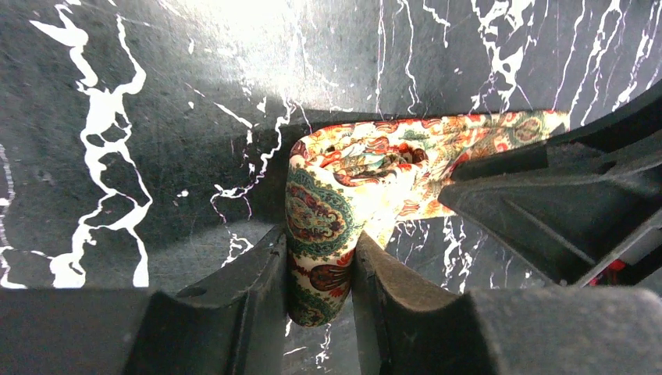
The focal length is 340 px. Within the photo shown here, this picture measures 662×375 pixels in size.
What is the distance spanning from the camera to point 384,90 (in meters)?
0.175

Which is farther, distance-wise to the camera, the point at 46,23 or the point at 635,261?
the point at 635,261

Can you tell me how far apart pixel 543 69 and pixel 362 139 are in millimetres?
160

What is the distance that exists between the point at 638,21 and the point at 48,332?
14.53 inches

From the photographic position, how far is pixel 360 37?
156mm

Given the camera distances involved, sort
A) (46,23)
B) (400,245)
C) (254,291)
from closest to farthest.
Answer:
(254,291)
(46,23)
(400,245)

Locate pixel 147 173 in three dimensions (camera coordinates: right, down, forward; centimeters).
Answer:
(-7.3, -0.7, 13.9)

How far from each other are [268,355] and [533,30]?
9.24 inches

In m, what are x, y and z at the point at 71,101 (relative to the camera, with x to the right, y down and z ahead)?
(-0.089, -0.031, 0.117)

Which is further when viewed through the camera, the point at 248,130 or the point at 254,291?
the point at 248,130

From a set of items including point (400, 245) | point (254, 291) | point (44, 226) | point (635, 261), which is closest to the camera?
point (254, 291)

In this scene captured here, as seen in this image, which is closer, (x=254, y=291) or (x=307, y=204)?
(x=254, y=291)

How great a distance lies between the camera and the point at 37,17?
0.342 ft

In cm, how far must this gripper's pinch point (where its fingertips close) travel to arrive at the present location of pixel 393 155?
5.0

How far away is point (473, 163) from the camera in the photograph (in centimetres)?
21.0

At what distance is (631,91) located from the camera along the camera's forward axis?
0.292 meters

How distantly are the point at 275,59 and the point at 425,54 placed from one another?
8.2 centimetres

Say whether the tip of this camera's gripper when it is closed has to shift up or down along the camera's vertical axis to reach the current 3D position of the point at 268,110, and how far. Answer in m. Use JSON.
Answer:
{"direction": "up", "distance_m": 0.053}

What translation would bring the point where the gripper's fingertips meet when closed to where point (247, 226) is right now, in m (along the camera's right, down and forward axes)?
(-0.037, 0.001, 0.022)

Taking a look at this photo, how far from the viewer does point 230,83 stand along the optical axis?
0.139 m

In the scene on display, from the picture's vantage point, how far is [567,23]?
21.7cm

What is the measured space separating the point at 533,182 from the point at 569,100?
0.475 ft

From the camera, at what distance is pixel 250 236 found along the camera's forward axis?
0.573 ft

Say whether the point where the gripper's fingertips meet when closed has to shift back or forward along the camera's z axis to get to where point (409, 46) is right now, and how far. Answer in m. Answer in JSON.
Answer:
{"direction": "forward", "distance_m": 0.021}

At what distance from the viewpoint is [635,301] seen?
0.108ft

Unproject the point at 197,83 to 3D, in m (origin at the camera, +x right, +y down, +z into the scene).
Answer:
(-0.050, -0.043, 0.133)

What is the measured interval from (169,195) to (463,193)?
0.487 ft
